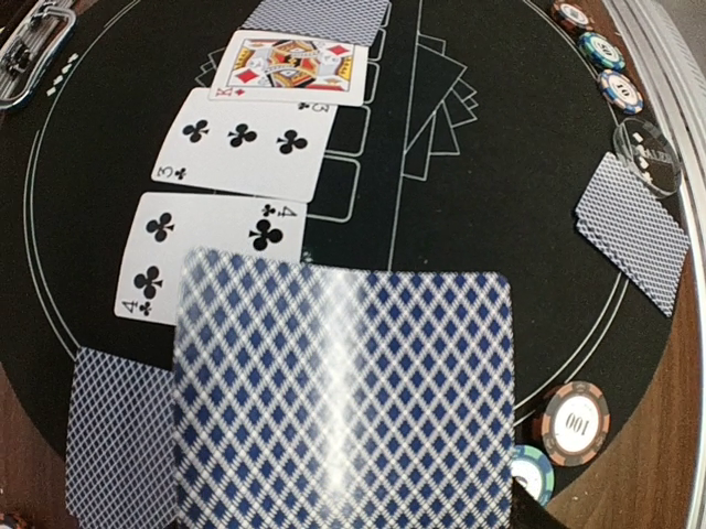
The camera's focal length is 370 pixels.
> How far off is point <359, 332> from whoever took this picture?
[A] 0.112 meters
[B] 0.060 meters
[B]
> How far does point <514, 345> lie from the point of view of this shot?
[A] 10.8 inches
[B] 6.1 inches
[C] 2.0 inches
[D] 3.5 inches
[B]
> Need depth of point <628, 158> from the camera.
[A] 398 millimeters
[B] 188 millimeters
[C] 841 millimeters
[B]
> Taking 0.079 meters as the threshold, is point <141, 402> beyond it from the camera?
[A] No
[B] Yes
[B]
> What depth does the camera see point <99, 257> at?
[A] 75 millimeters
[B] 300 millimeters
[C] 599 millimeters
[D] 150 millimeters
[D]
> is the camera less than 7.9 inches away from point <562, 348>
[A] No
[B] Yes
[B]
